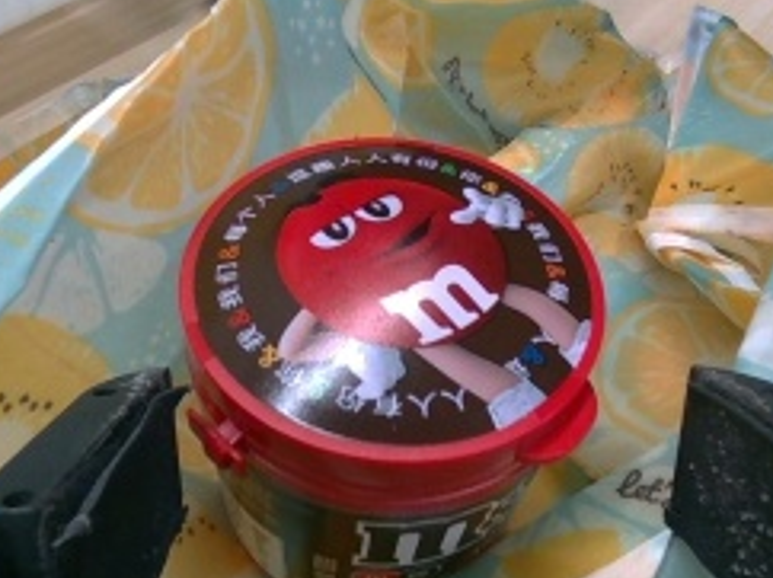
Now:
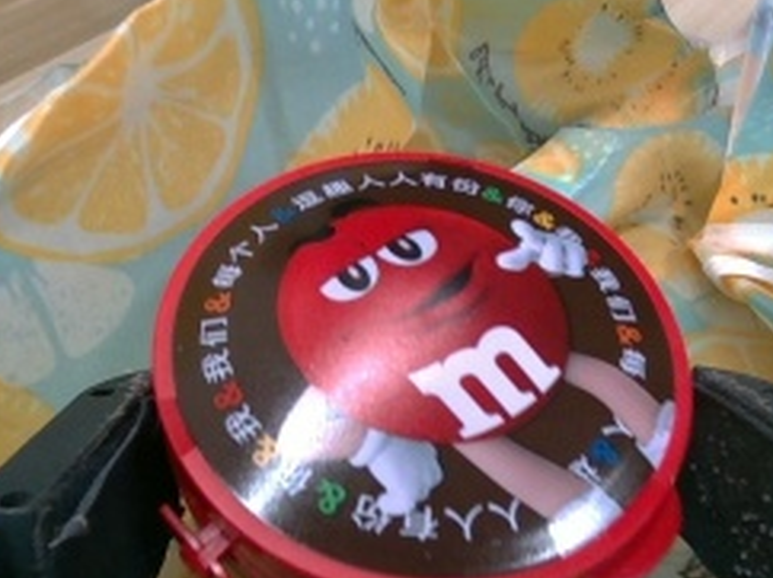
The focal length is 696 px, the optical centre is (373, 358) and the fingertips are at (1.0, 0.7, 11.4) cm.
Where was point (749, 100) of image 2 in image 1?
[685, 99]
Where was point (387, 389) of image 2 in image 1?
[362, 310]
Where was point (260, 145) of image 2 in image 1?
[269, 138]
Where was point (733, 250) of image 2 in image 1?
[671, 228]
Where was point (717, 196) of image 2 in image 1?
[659, 183]
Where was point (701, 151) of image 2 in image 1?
[645, 145]
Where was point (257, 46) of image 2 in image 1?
[270, 58]
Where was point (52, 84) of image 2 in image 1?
[79, 98]
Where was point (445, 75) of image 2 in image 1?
[420, 84]
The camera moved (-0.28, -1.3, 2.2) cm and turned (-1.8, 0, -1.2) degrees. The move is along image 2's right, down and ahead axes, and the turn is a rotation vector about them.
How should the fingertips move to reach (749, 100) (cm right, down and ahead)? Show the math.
In image 1: (685, 99)
Lens distortion: small
Corrected for the turn = (685, 99) rotated by (1.8, 0, 1.2) degrees = (694, 81)
Shift in x = 694 - 749 = -55 px
Pixels from centre = 694 - 373 = 321 px
Depth = (focal length * move right - pixels from centre * move ahead) / shift = (696 * (-0.28) - 321 * 2.2) / (-55) = (-194.88 - 706.2) / (-55) = -901.08 / (-55) = 16.4 cm
Right of the camera = (x - centre x) * depth / focal length = (749 - 373) * 16.4 / 696 = 8.9 cm
Down from the camera = (y - centre y) * depth / focal length = (100 - 358) * 16.4 / 696 = -6.1 cm
From the fingertips = (right, down, depth) - fingertips = (8.9, -6.1, 16.4) - (1.0, 0.7, 11.4) = (7.9, -6.8, 5.0) cm
Would the fingertips close on that exact spot? no
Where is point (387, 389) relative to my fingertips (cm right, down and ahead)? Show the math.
In image 1: (362, 310)
Lens distortion: small
Corrected for the turn = (362, 310) rotated by (1.8, 0, 1.2) degrees = (363, 288)
Shift in y = 288 - 389 = -101 px
Pixels from centre = 288 - 358 = -70 px
Depth = (focal length * move down - pixels from centre * move ahead) / shift = (696 * (-1.3) - (-70) * 2.2) / (-101) = (-904.8 - (-154)) / (-101) = -750.8 / (-101) = 7.4 cm
Right of the camera = (x - centre x) * depth / focal length = (387 - 373) * 7.4 / 696 = 0.1 cm
Down from the camera = (y - centre y) * depth / focal length = (389 - 358) * 7.4 / 696 = 0.3 cm
From the fingertips = (right, down, depth) - fingertips = (0.1, 0.3, 7.4) - (1.0, 0.7, 11.4) = (-0.9, -0.4, -4.0) cm
Would the fingertips close on that exact spot? maybe
